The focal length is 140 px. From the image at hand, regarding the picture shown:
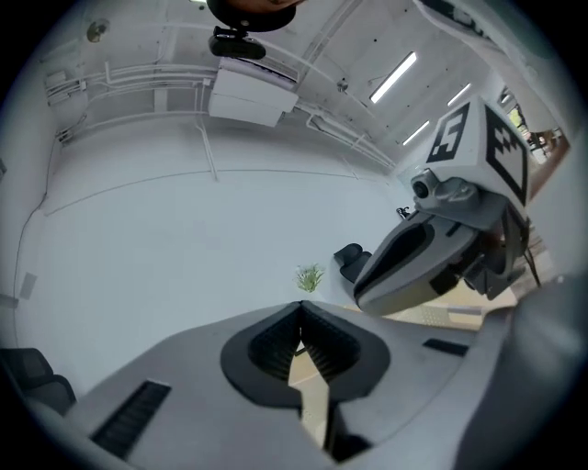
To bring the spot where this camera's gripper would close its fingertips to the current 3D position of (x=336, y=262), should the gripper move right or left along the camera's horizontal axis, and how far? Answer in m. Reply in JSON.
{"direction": "right", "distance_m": 0.404}

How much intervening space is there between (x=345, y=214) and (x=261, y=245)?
1.259 meters

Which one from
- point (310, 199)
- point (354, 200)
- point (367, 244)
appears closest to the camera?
point (310, 199)

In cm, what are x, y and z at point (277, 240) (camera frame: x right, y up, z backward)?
(-13.5, -4.1, -110.1)

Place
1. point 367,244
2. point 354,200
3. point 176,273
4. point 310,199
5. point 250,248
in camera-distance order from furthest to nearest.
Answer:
1. point 354,200
2. point 367,244
3. point 310,199
4. point 250,248
5. point 176,273

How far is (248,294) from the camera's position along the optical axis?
0.813m

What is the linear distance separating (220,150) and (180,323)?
153.3cm

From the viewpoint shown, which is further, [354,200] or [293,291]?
[354,200]

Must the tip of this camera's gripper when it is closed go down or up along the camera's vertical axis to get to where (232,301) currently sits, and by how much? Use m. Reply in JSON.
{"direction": "down", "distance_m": 0.348}

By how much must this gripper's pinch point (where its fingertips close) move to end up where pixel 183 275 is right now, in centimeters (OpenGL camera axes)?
(-65.4, -18.5, -55.0)

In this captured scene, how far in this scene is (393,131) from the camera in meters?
3.347

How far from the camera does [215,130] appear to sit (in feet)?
4.295

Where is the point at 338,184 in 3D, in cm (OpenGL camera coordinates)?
(69.4, 80.9, -206.8)

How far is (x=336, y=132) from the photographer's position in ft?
6.699

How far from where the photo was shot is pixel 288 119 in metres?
2.070

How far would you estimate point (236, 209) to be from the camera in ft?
3.388

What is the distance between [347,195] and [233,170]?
166.3 centimetres

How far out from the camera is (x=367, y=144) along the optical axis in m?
2.651

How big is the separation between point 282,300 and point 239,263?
1.267 ft

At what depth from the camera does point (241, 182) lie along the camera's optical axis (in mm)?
1167

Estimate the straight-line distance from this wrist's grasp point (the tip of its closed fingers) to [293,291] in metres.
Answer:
0.932

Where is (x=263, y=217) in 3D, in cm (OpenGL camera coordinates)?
(-26.1, 14.8, -112.4)

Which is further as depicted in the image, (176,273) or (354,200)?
(354,200)

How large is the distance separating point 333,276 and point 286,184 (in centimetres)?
105.5

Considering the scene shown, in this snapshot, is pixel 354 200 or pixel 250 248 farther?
pixel 354 200

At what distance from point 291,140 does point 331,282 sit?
216.6 centimetres

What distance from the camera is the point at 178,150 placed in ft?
3.147
